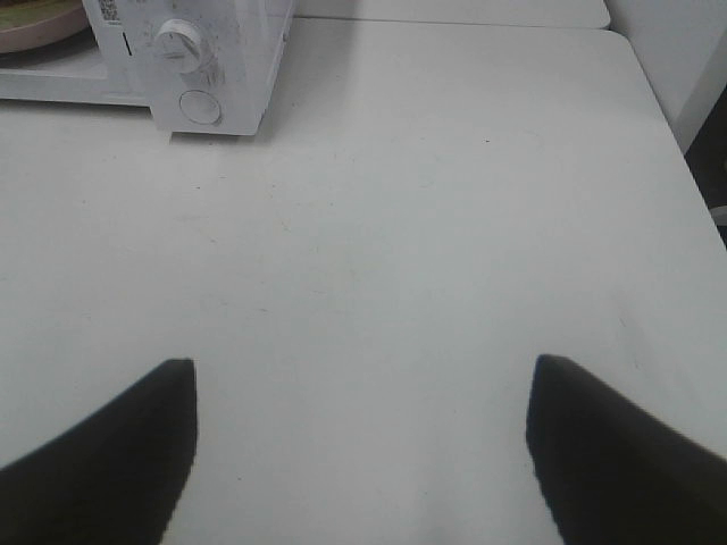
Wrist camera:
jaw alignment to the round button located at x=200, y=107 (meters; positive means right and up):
[-0.13, 0.01]
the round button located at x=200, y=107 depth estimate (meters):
0.50
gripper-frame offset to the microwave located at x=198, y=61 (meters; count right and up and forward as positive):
[-0.12, 0.05, 0.37]
